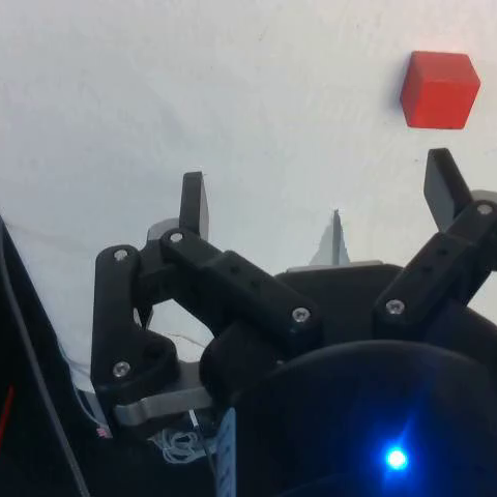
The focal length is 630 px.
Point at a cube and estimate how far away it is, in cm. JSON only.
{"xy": [440, 89], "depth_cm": 53.5}
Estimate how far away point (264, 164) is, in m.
0.657
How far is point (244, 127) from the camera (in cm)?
62.5
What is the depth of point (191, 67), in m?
0.579
